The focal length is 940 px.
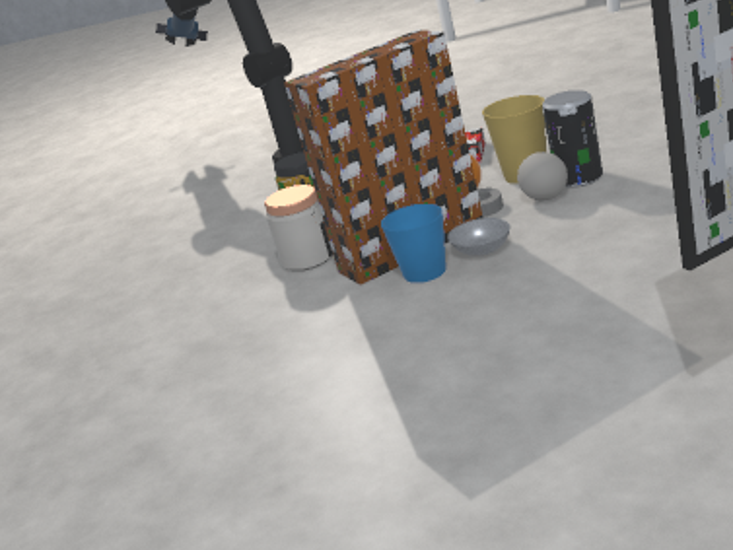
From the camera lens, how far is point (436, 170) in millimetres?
1223

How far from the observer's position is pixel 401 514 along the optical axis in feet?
2.660

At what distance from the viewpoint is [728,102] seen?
0.744m

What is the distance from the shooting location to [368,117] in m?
1.151

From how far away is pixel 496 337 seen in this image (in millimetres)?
1027

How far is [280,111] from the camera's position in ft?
5.350

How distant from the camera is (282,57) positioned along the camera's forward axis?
1.599m

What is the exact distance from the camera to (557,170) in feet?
4.177

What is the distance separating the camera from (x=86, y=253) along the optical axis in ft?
5.145
